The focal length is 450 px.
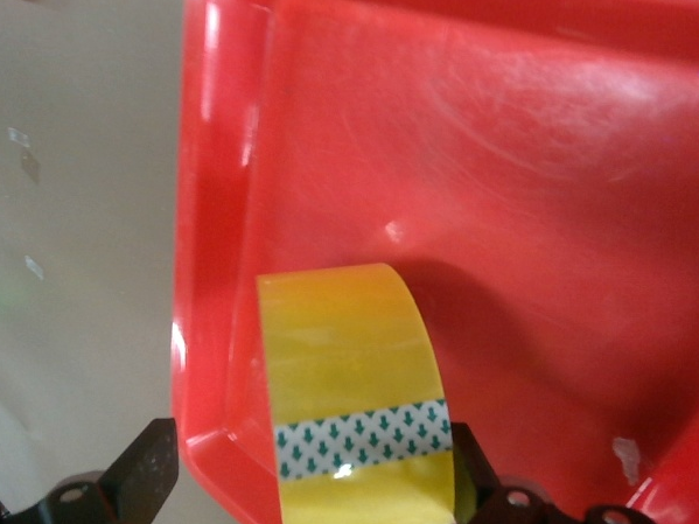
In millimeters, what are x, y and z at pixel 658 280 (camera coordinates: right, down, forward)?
(102, 6, 149)

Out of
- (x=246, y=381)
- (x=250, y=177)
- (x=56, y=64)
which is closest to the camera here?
(x=250, y=177)

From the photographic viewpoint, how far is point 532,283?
0.172m

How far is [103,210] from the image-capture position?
33.9 cm

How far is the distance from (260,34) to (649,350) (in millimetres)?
205

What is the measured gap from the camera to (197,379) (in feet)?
0.947

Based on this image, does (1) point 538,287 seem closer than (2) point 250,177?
Yes

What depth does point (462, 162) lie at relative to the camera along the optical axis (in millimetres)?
175

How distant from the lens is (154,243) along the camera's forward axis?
31.1 cm

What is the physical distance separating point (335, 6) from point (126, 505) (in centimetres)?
19.0

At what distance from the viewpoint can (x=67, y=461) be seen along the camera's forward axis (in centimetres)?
55.9

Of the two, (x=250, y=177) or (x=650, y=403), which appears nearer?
(x=650, y=403)

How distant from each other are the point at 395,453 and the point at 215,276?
164 mm

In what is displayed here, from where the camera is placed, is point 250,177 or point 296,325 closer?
point 296,325

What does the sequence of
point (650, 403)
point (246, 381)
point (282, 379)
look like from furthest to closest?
1. point (246, 381)
2. point (650, 403)
3. point (282, 379)

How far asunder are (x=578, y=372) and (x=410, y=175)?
10.1cm

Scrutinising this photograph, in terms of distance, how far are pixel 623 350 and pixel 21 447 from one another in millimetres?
811

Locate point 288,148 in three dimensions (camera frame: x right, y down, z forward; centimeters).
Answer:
(-3.0, -5.5, 22.1)

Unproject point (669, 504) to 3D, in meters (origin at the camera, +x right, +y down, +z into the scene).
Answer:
(0.109, 0.083, 0.153)

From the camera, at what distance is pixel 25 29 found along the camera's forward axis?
32.9 cm

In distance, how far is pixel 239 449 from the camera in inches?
12.46

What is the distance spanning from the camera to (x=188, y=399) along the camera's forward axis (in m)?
0.292

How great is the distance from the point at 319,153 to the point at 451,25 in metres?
0.078
